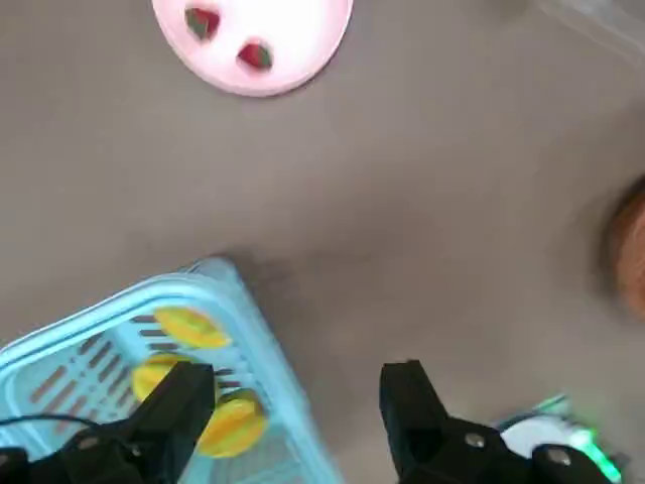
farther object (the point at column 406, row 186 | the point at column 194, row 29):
The point at column 406, row 186
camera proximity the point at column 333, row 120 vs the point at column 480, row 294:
The point at column 333, row 120
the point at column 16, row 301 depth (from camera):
46.3 cm
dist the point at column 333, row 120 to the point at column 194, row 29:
17.0 cm
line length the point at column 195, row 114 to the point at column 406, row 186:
25.8 cm
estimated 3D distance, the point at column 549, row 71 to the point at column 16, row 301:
69.1 cm
